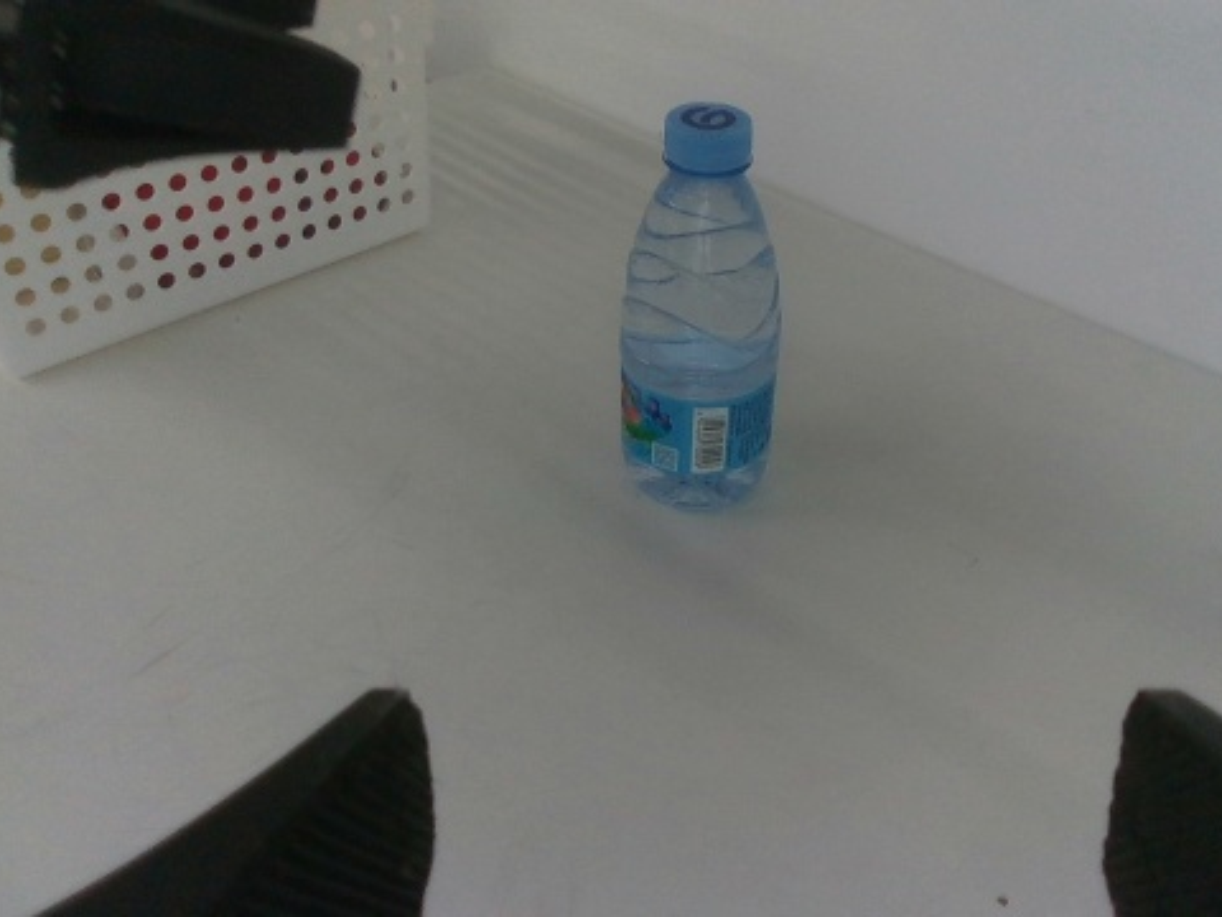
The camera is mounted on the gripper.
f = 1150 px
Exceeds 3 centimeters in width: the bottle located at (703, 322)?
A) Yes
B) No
A)
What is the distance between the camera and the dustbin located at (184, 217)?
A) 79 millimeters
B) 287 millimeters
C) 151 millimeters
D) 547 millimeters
D)
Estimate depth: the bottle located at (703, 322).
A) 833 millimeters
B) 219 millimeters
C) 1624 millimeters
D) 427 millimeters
D)
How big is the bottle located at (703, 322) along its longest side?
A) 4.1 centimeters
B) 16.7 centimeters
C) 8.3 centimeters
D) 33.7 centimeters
B)
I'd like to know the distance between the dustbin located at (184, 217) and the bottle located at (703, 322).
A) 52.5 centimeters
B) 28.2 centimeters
B)
